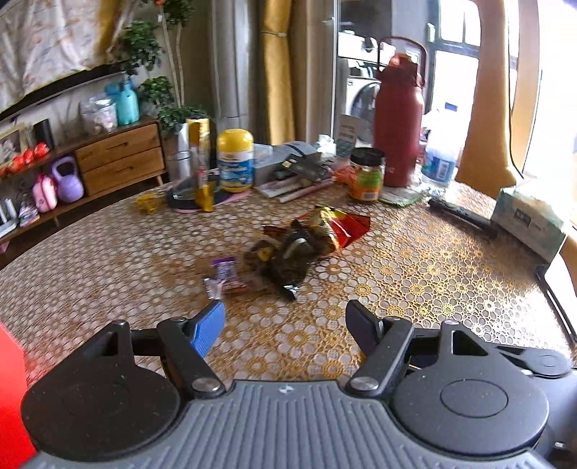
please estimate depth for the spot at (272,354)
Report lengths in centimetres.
Around 22.3 centimetres.
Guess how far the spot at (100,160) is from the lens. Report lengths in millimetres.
Around 1130 millimetres.
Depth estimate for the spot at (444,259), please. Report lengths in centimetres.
Around 32.0 centimetres.
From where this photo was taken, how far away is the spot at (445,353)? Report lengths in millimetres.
Around 66 millimetres.
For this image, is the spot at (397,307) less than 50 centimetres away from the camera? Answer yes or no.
Yes.
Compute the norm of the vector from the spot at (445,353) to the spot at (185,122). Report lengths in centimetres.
Around 155.6 centimetres.
